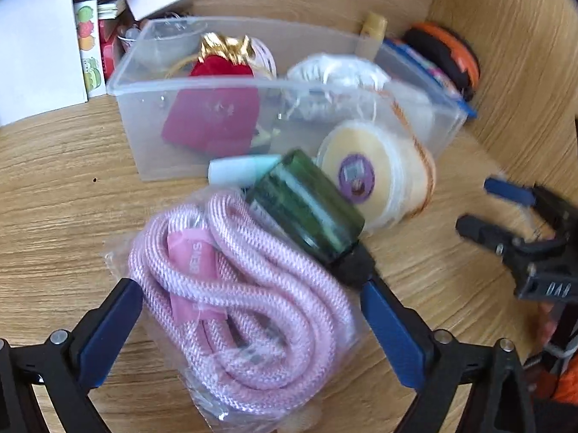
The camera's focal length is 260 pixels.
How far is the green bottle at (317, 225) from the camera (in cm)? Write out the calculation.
Actual size ≈ 3.2 cm
Edges: (297, 245), (345, 199)
Size in the image = √((345 - 297)² + (245 - 199)²) = 66 px
Distance = focal length · actual size / size in the image = 260 · 3.2 / 66 = 12.6 cm
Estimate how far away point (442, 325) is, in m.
0.125
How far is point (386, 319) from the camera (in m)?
0.080
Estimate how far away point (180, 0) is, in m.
0.214
